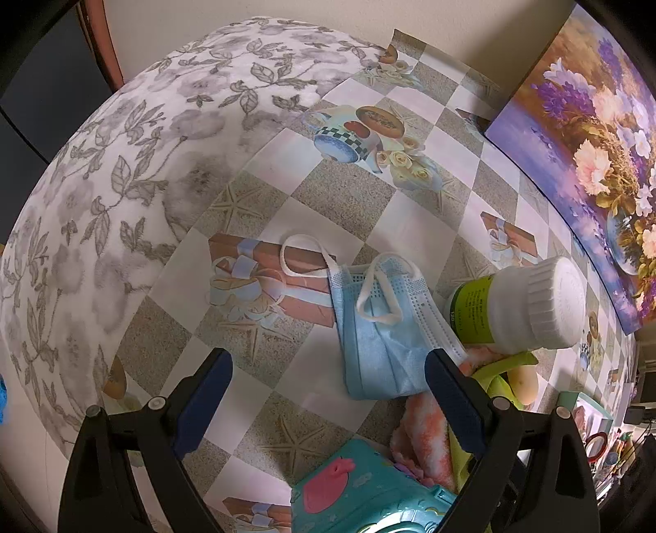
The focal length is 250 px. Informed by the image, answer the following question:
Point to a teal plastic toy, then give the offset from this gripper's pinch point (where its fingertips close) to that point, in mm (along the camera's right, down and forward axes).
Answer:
[369,484], offset (20, 60, -42)

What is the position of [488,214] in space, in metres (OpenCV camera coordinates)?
(0.163, -0.068, 0.210)

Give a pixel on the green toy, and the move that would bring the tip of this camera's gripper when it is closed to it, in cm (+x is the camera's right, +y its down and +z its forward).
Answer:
[500, 386], offset (13.5, 4.6, 1.8)

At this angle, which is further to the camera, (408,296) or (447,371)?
(408,296)

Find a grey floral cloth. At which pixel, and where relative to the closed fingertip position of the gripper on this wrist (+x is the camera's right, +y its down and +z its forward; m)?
(123,184), offset (-0.189, -0.125, 0.034)

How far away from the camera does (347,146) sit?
201 millimetres

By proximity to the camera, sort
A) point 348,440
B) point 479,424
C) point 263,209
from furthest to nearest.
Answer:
point 263,209, point 348,440, point 479,424

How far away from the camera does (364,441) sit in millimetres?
148

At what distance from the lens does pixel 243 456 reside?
138 mm

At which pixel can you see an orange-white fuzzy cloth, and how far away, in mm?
(422, 427), 129 mm

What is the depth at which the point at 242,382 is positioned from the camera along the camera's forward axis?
0.150 m

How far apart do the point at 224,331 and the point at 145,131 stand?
230mm

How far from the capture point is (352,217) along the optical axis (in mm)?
186

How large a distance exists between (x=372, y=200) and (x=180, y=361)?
187 mm

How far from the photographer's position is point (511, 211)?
8.59 inches

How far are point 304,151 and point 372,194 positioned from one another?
0.068 metres

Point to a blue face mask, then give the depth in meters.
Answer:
(381,328), 0.143 meters

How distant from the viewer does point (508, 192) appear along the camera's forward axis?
0.225 m

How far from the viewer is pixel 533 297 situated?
0.310ft

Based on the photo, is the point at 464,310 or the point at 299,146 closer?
the point at 464,310

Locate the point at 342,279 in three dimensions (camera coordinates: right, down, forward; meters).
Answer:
(0.011, -0.001, 0.168)

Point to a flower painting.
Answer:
(595, 156)

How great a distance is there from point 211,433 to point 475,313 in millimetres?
193
